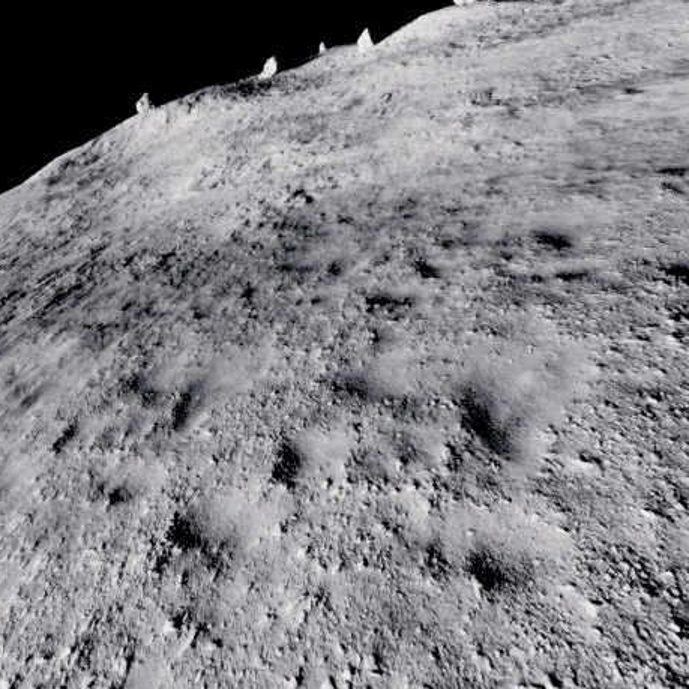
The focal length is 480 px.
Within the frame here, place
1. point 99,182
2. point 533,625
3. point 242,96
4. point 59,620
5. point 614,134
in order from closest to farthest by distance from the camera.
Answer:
point 533,625 < point 59,620 < point 614,134 < point 99,182 < point 242,96

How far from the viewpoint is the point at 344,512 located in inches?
160

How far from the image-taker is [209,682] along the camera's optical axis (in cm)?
334

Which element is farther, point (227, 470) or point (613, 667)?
point (227, 470)

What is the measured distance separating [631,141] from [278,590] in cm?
1143

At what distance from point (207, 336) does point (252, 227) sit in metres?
8.46

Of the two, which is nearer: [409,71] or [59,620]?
[59,620]

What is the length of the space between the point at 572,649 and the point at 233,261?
11646mm

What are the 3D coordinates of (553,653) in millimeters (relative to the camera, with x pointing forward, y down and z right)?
(2600, 1644, 1127)

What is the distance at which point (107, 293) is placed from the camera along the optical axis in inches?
569

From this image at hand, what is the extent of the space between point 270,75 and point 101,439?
234ft

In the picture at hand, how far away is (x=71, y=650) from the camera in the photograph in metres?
4.05

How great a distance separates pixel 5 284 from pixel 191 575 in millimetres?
22477

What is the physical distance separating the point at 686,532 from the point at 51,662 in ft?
15.0

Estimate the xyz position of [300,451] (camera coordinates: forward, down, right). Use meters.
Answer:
(4.95, 1.04, -0.41)

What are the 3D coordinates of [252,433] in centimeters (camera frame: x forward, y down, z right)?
(554, 96, -98)

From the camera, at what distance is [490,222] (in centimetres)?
871

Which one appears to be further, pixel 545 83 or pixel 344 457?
pixel 545 83

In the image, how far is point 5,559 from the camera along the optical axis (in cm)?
542

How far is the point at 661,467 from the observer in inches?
125

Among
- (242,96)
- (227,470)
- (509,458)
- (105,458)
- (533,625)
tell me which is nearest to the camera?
(533,625)

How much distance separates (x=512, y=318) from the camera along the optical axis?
5.50 meters

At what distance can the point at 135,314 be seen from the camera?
11.5 metres
